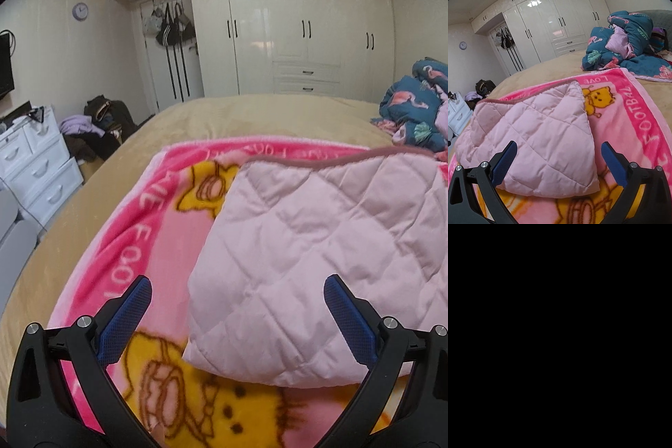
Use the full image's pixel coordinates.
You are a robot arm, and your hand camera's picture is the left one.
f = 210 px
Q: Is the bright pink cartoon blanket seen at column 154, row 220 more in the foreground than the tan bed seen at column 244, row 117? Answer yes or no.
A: yes
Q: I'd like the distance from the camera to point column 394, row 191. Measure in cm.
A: 16.5 centimetres
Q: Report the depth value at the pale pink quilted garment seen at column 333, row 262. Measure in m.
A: 0.177 metres
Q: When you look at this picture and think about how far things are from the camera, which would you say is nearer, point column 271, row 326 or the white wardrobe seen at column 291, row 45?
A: point column 271, row 326
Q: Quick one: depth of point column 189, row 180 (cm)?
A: 44.7 centimetres
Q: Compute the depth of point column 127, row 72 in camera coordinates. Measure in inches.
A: 82.2 inches
